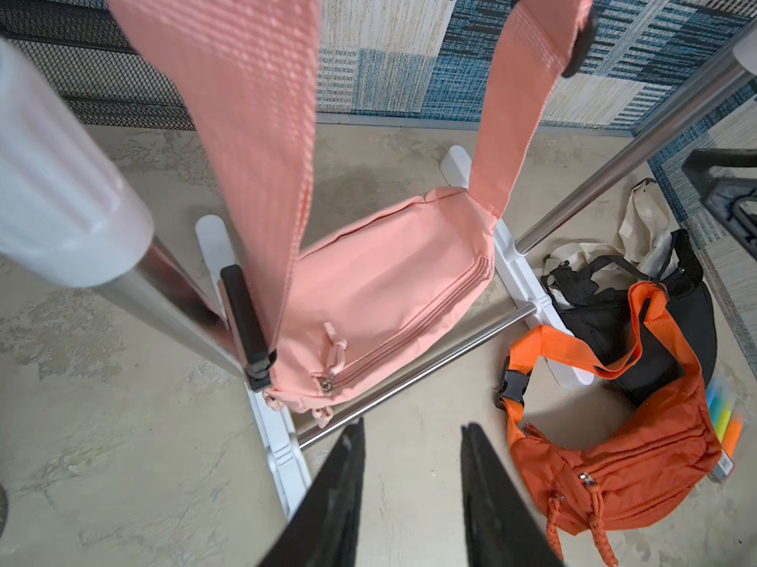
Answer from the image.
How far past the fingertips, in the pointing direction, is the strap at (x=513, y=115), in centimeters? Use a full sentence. Measured along the approach axis, the fingertips are short of the strap at (x=513, y=115) by 15.4cm.
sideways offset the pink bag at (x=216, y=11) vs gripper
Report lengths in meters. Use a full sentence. Measured sideways from the fingers, the position of the pink bag at (x=216, y=11) is 0.034m left.
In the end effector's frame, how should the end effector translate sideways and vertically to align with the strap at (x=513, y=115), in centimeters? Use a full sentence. Aligning the claw with the strap at (x=513, y=115) in the gripper's frame takes 5.8cm right and 6.1cm up.
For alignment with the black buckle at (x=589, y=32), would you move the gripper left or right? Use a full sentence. Measured against the claw, the black buckle at (x=589, y=32) lies right.
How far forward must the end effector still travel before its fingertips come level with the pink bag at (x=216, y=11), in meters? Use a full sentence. Looking down the gripper's axis, the fingertips are behind the pink bag at (x=216, y=11) by 0.008m.
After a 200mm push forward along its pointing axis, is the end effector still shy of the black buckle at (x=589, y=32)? no
